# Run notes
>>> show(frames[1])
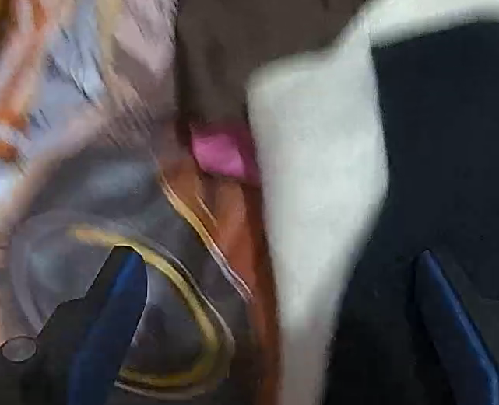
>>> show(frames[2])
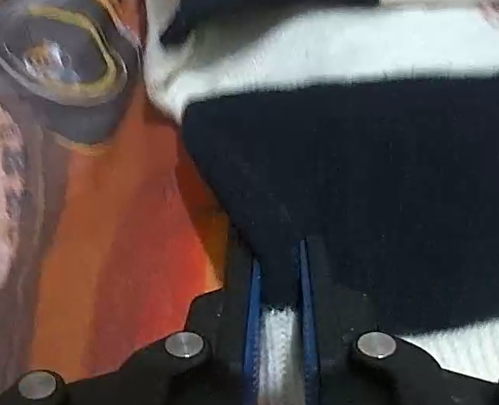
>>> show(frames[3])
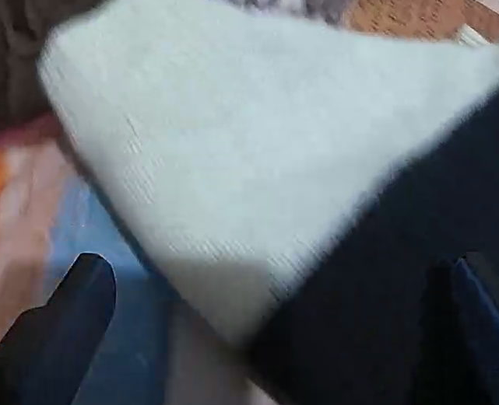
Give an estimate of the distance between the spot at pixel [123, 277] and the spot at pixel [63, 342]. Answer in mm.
74 mm
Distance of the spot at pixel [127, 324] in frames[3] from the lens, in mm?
155 mm
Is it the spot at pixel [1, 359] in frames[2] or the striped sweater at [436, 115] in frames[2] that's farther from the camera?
The spot at pixel [1, 359] in frames[2]
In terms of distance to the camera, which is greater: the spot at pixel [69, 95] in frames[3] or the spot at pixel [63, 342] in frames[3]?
The spot at pixel [69, 95] in frames[3]
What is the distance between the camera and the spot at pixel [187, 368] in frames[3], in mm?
153 mm
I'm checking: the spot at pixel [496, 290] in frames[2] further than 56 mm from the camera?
Yes
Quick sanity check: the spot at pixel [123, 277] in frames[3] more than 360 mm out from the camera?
No
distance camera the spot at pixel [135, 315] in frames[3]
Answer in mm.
157 mm
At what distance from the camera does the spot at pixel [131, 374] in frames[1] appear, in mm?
194 mm
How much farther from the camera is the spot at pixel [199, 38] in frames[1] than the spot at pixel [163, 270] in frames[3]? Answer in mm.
54 mm
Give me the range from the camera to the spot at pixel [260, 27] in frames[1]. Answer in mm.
204 mm
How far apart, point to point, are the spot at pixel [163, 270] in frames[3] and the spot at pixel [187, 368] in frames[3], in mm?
35 mm
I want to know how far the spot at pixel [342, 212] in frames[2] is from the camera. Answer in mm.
142 mm
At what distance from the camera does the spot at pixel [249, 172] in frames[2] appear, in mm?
150 mm
